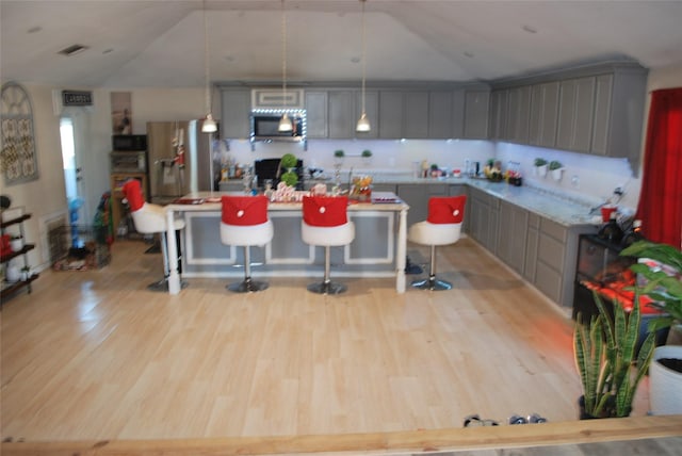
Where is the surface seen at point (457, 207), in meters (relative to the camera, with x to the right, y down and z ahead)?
(1.28, -0.23, 6.09)

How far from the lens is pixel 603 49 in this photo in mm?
5043

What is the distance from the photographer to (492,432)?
2.55 m

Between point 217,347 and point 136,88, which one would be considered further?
point 136,88

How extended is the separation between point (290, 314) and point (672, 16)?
13.5ft

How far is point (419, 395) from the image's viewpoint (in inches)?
161

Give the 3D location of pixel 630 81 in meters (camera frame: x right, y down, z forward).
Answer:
(2.75, -1.39, 5.26)

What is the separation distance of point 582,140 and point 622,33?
1.52 metres

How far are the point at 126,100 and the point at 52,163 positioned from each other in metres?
2.05

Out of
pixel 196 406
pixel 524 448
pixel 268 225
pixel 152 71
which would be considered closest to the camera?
pixel 524 448

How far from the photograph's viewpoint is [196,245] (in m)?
6.79

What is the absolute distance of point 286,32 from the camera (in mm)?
7559

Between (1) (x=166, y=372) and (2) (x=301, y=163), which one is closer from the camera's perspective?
(1) (x=166, y=372)

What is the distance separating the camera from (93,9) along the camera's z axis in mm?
5105

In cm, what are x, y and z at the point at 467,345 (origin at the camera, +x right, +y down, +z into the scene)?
(113, 106, 497)

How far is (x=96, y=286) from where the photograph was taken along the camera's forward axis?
6.65 meters

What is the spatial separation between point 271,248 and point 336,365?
255 centimetres

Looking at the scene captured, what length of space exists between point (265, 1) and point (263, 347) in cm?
403

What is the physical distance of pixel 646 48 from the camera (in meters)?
4.66

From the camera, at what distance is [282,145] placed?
944 cm

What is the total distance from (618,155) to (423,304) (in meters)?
2.45

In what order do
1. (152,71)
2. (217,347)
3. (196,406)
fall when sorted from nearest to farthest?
(196,406) → (217,347) → (152,71)

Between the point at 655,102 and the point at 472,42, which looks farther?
the point at 472,42
